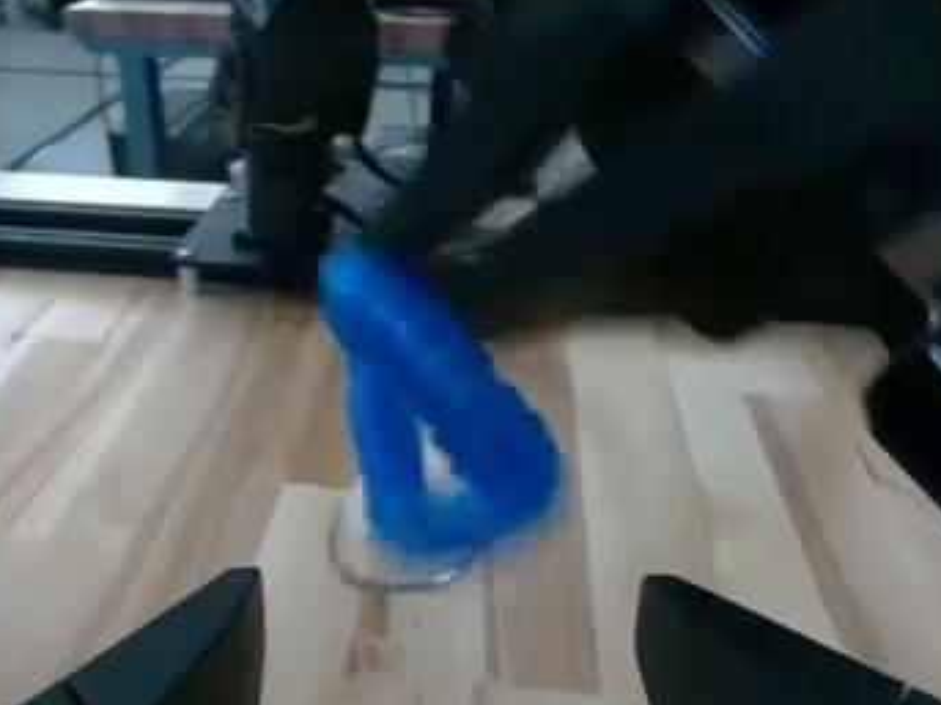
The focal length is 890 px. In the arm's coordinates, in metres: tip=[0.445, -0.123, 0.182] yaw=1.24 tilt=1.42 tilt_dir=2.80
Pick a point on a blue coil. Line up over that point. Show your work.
Blue coil: pixel (426, 385)
Going straight down, the gripper lands at: (450, 625)
Error right in the picture: about -0.007 m
Error up in the picture: about -0.007 m (measured parallel to the ground, though from here the point appears above the landing spot)
Picture right, in the arm's axes = (cos(yaw), sin(yaw)) = (cos(1.24), sin(1.24)) = (0.325, 0.946)
Picture up, in the arm's axes = (-sin(yaw), cos(yaw)) = (-0.946, 0.325)
Move = error right * picture right + error up * picture up = -0.007 * (0.325, 0.946) + (-0.007) * (-0.946, 0.325) = (0.004, -0.009) m
New position = tip + move = (0.445, -0.123) + (0.004, -0.009) = (0.449, -0.132) m
Distance to move = sqrt(0.004^2 + (-0.009)^2) = 0.010 m
Lined up before the move (within 0.02 m)? 0.010 < 0.02, so yes
